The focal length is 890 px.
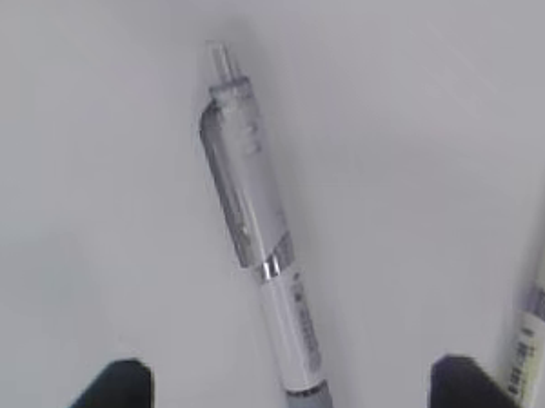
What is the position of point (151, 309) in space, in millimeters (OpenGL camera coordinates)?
(-32, -28, -239)

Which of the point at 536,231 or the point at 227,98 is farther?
the point at 536,231

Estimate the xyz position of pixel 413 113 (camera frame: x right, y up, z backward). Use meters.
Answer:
(0.037, 0.024, -0.235)

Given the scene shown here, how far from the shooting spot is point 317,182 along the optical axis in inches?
9.29

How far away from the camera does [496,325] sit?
0.813ft

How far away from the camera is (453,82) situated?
23.4 centimetres

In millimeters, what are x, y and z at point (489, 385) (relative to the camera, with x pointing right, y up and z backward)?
(26, -22, -109)

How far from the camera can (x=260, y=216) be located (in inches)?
8.96

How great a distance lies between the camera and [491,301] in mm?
246

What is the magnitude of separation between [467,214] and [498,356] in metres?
0.042

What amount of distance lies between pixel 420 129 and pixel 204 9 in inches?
2.54

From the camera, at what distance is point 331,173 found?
236mm

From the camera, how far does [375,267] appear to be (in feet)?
0.793

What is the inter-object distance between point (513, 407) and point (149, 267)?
14.7 cm

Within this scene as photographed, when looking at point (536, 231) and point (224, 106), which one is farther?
point (536, 231)

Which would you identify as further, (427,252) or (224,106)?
(427,252)

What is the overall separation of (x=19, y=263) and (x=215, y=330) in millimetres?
54

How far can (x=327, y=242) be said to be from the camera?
239 mm

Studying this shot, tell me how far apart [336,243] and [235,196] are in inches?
1.26

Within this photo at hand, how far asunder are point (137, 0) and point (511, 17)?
0.316 feet

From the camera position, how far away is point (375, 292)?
0.243 meters
